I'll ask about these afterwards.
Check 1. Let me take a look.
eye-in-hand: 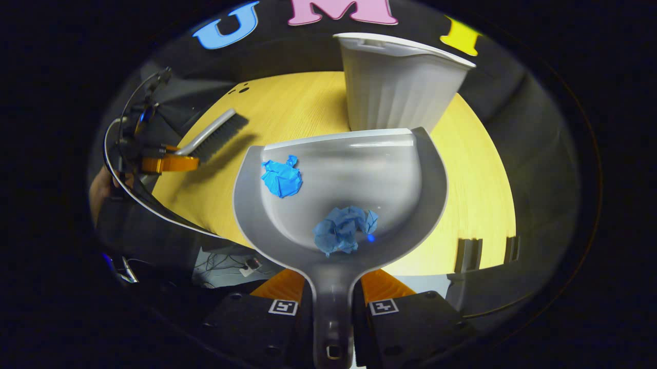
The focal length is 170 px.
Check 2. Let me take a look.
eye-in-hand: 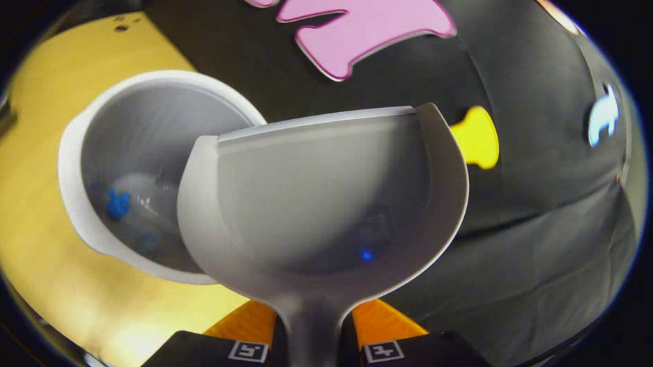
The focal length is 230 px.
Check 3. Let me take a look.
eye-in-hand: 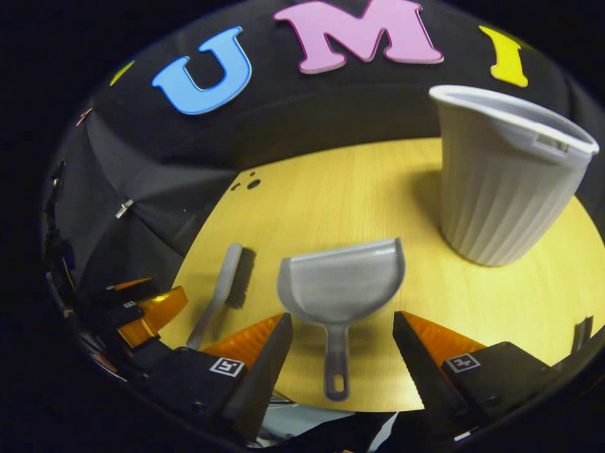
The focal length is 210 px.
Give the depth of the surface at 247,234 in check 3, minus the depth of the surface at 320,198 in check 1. 0.331 metres
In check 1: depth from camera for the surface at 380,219 0.147 metres
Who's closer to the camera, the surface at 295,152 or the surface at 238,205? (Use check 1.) the surface at 238,205
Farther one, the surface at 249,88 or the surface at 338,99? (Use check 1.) the surface at 249,88
